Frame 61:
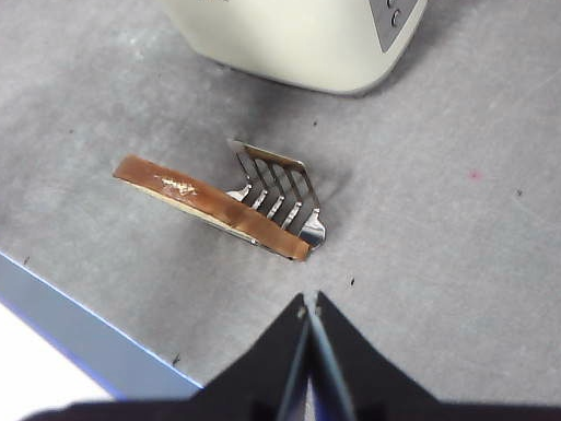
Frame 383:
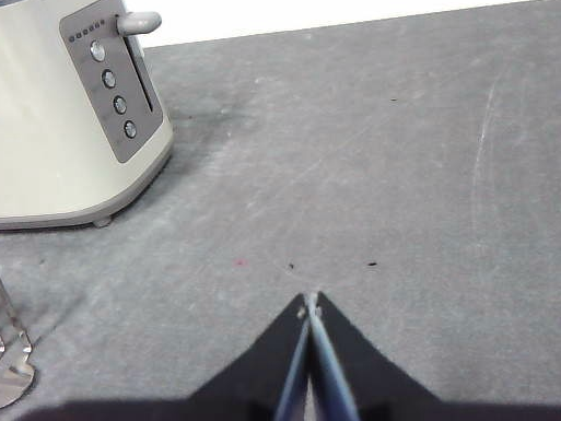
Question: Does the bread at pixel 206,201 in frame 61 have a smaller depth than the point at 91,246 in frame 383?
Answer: yes

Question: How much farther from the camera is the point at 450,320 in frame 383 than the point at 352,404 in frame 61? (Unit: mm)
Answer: 181 millimetres

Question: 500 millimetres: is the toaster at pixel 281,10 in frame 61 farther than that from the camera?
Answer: no

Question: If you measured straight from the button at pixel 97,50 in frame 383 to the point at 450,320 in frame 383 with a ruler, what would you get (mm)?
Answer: around 297 millimetres

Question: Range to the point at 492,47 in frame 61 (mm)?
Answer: around 437 millimetres

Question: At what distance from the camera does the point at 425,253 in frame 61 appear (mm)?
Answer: around 382 millimetres

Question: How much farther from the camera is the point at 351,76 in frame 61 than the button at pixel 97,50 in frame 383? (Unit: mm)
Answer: 68 millimetres

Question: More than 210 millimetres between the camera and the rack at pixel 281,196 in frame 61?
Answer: yes

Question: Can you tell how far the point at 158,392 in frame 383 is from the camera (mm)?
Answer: around 262 millimetres

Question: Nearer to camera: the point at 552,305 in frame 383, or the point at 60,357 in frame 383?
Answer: the point at 552,305 in frame 383

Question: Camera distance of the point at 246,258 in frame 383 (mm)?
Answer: around 335 millimetres

